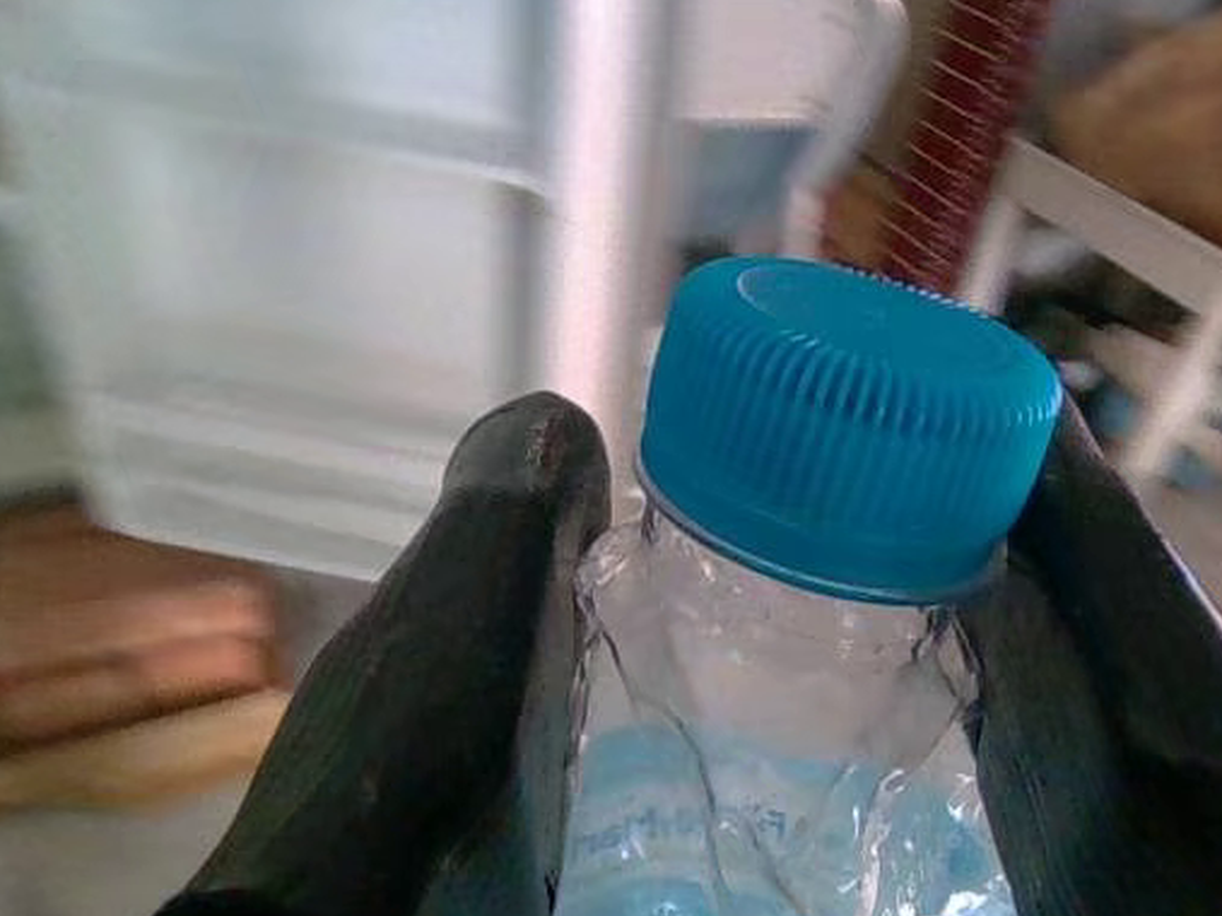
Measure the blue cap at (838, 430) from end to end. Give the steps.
True size: about 2.9 cm
Edge pixels: (653, 372), (1028, 491)
Size in pixels = sqrt((1028 - 653)^2 + (491 - 372)^2) = 393 px
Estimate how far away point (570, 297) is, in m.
0.600
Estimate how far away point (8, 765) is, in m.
0.840
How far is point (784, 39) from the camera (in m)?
0.802
